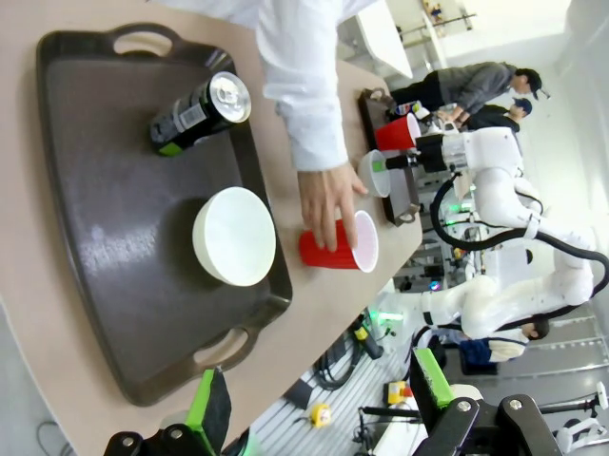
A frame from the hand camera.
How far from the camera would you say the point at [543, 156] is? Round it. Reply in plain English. Roughly 3.77m from the viewpoint.
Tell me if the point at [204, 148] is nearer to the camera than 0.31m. no
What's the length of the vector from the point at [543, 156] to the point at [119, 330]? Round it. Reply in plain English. Somewhere around 4.99m.
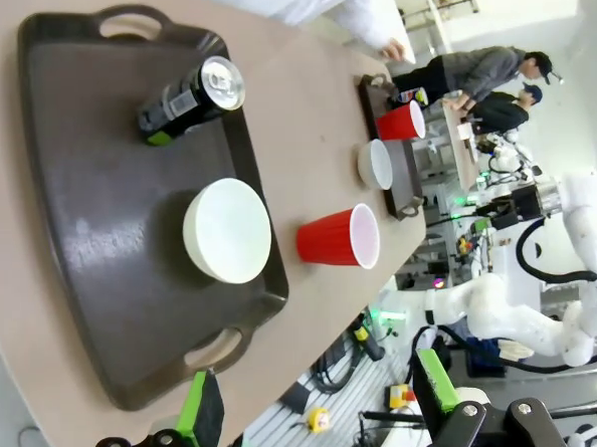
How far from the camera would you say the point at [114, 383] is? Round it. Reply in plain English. Roughly 0.29m from the viewpoint.
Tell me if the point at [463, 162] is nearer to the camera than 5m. yes
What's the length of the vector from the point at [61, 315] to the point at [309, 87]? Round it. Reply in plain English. Somewhere around 0.58m.
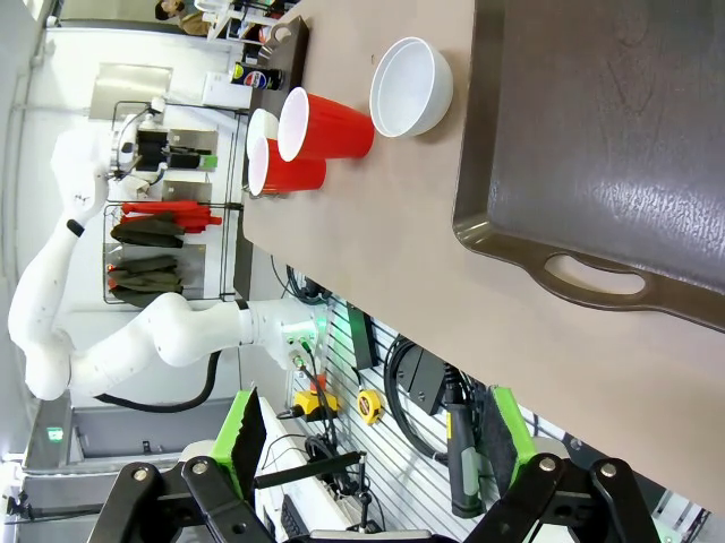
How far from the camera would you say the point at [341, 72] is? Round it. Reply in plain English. Roughly 0.61m from the viewpoint.
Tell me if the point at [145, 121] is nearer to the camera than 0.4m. no
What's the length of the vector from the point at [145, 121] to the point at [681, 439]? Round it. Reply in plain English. Somewhere around 0.90m.
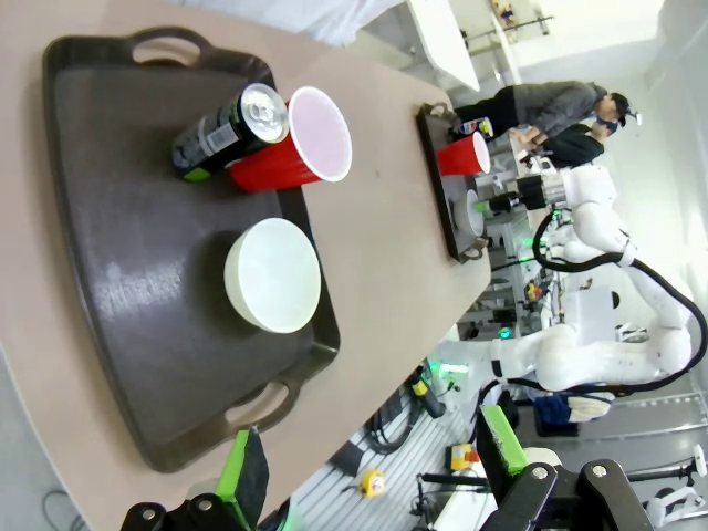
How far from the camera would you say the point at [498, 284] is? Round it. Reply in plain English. Roughly 2.76m from the viewpoint.
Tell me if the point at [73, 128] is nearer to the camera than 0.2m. no
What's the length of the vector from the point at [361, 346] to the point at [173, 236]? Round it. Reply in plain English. Somewhere around 0.33m.
